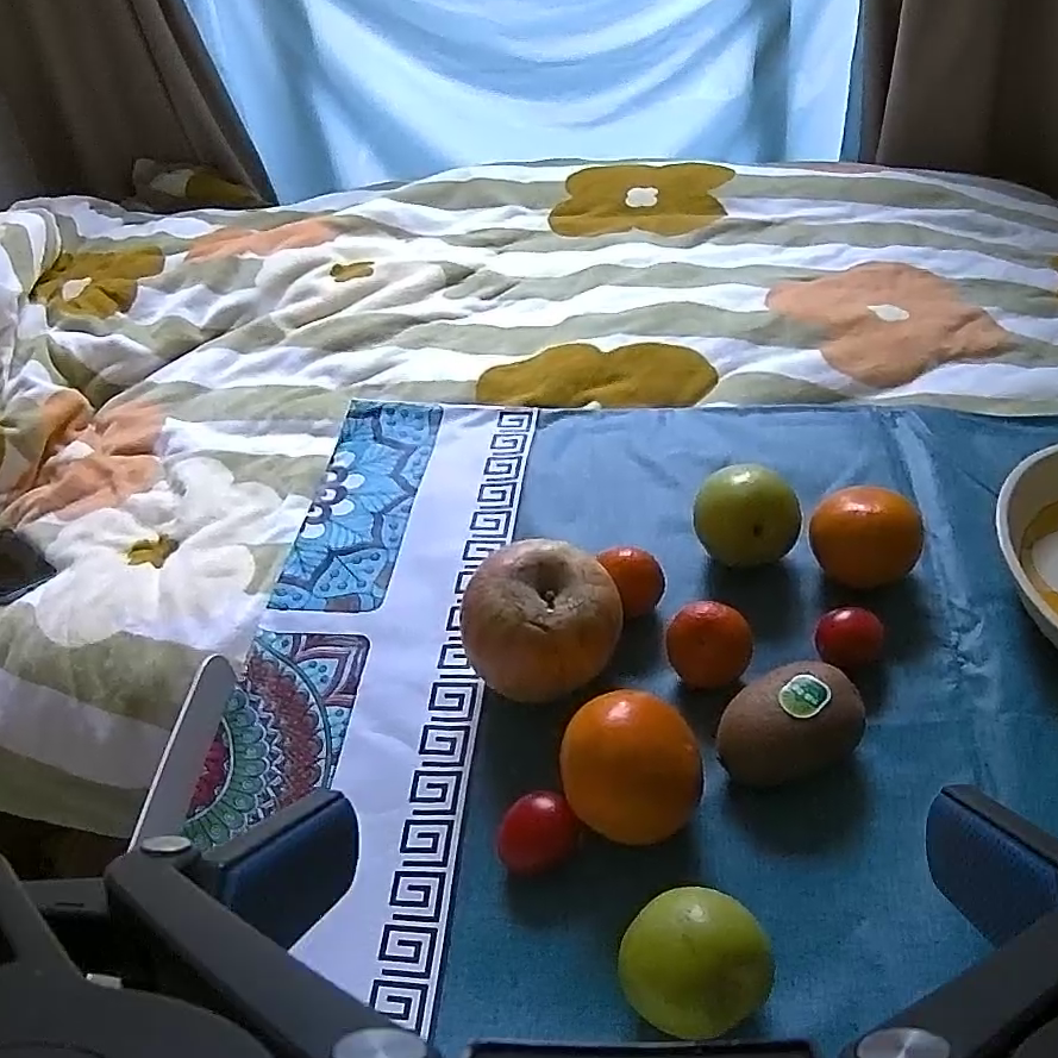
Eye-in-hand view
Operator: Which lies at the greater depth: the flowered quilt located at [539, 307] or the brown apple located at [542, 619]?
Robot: the flowered quilt
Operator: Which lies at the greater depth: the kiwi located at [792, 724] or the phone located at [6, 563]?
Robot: the phone
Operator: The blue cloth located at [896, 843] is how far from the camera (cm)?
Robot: roughly 34.7 centimeters
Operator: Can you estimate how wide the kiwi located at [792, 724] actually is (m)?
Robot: roughly 0.064 meters
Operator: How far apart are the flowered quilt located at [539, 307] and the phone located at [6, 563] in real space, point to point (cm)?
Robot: roughly 69.7 centimeters
